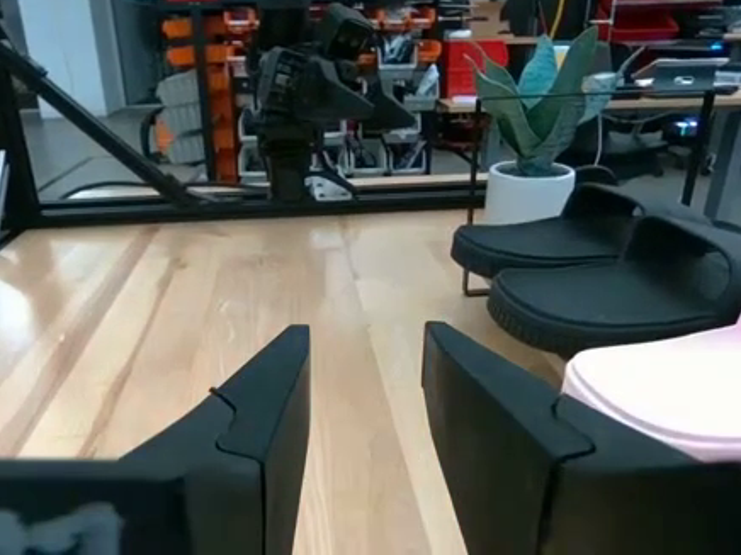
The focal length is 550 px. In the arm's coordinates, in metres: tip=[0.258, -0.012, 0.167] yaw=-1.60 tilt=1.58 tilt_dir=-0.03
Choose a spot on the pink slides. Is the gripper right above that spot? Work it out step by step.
Pink slides: at (735, 387)
Going straight down, the gripper lands: below the picture
Offset right in the picture ≈ 0.179 m
Offset up in the picture ≈ 0.116 m
Picture right, in the arm's axes = (cos(yaw), sin(yaw)) = (cos(-1.60), sin(-1.60)) = (-0.029, -1.000)
Picture up, in the arm's axes = (-sin(yaw), cos(yaw)) = (1.000, -0.029)
Move = offset right × picture right + offset up × picture up = 0.179 × (-0.029, -1.000) + 0.116 × (1.000, -0.029) = (0.111, -0.182) m
Goal = tip + move = (0.258, -0.012) + (0.111, -0.182) = (0.369, -0.194) m
Distance to move = √(0.111² + (-0.182)²) = 0.213 m
Lined up (within 0.02 m)? 0.213 ≥ 0.02, so no
